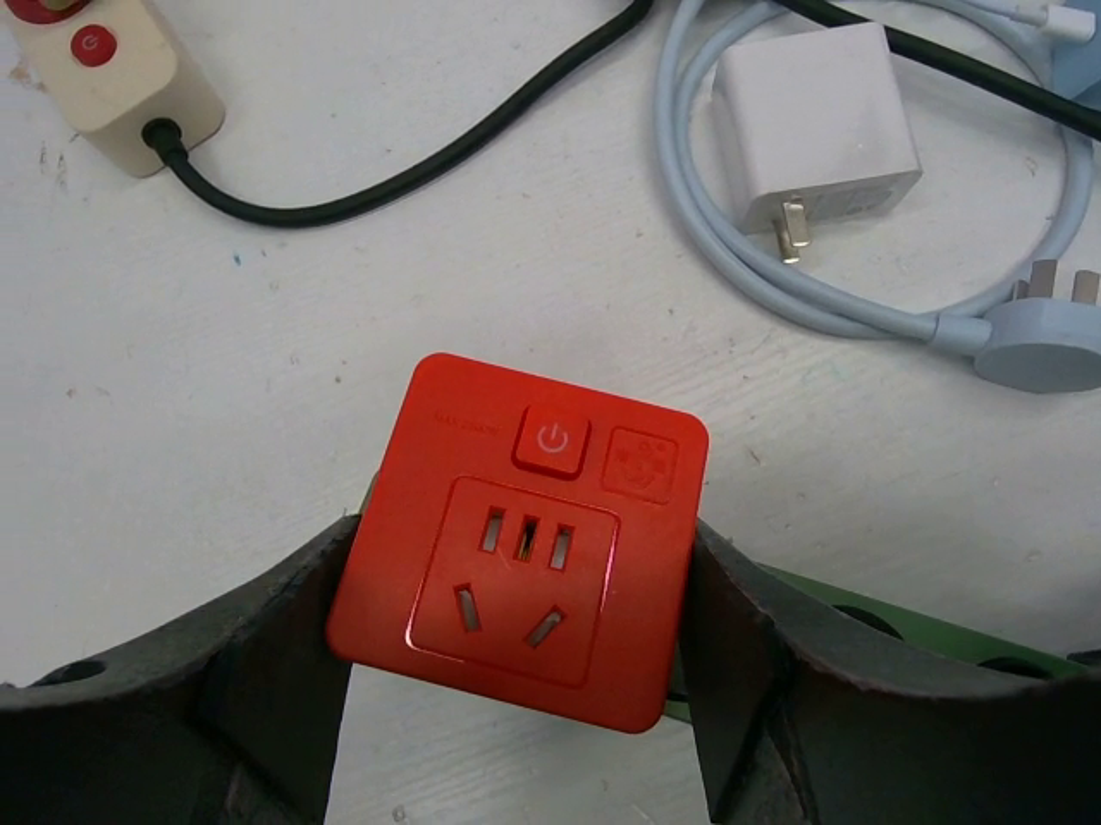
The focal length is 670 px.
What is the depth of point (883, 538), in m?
0.213
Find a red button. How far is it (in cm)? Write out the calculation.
Position in the image: (553, 439)
Edges: (520, 434), (584, 448)
Size in pixels = √((584 − 520)² + (448 − 434)²) = 66 px
Actual size ≈ 1.2 cm
Depth = focal length × actual size ÷ size in pixels = 670 × 1.2 ÷ 66 = 12.2 cm
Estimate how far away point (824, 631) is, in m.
0.085
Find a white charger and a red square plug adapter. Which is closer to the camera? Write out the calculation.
White charger: pixel (816, 141), depth ≈ 21.1 cm
Red square plug adapter: pixel (518, 568), depth ≈ 11.7 cm
Compare the depths: 11.7 < 21.1
Closer: red square plug adapter
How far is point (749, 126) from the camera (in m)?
0.214
